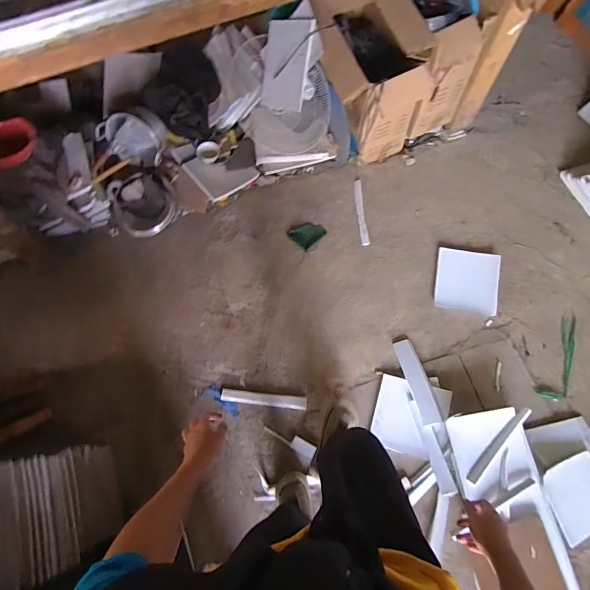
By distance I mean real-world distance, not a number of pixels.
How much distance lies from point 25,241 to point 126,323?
1.407 feet

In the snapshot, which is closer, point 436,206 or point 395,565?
point 395,565

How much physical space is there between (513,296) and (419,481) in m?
0.74

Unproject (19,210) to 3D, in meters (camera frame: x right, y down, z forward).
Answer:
(-0.906, -0.279, 1.269)

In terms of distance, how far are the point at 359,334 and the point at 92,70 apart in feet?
5.03

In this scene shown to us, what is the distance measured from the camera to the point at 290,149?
1.54m

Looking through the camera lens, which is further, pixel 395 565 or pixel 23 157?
pixel 23 157

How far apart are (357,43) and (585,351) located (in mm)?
1270

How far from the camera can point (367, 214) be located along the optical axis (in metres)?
1.51

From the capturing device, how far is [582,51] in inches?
66.95

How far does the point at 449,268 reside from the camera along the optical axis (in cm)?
141.4

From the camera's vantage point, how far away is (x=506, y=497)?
1113 mm

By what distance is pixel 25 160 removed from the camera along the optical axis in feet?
4.06

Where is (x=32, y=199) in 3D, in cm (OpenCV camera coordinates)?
(-86.7, -31.5, 127.4)

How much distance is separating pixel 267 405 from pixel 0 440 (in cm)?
73.7

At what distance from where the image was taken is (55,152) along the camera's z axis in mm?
1263

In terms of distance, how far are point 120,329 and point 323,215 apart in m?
0.86

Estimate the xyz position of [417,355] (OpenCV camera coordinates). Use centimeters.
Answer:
(42.4, 20.9, 133.3)

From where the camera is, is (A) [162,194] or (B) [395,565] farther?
(A) [162,194]

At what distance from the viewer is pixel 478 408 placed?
121.8 centimetres

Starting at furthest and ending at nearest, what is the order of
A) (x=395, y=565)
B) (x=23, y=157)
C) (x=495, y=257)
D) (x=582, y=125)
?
(x=582, y=125), (x=495, y=257), (x=23, y=157), (x=395, y=565)

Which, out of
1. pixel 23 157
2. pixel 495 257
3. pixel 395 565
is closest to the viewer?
pixel 395 565

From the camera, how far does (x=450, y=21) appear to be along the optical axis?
1.22 meters
